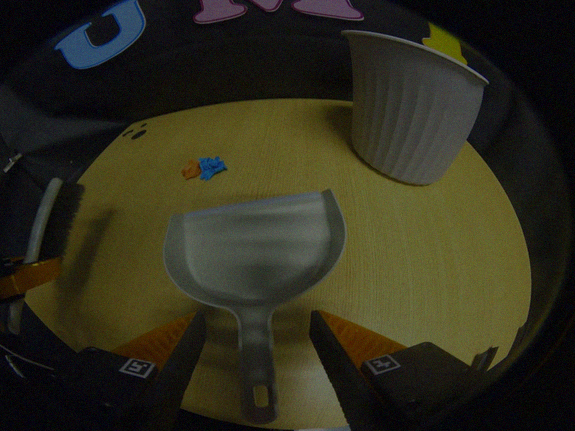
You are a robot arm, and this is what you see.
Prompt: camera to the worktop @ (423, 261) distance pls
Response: It's about 0.208m away.

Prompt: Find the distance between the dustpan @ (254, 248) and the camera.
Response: That's 0.221m.

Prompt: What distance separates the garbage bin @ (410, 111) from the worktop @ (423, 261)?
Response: That's roughly 0.197m.

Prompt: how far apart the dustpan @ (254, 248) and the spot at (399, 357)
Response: Best guess: 0.184m.

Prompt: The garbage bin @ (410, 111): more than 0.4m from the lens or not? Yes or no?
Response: no

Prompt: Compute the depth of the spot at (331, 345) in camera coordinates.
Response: It's roughly 0.095m from the lens.

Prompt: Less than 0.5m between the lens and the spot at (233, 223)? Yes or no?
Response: yes

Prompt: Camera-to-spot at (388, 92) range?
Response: That's 0.183m.

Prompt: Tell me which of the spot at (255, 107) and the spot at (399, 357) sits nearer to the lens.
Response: Going with the spot at (399, 357).

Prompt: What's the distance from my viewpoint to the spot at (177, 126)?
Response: Somewhere near 0.439m.

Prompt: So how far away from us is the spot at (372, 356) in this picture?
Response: Roughly 0.076m from the viewpoint.

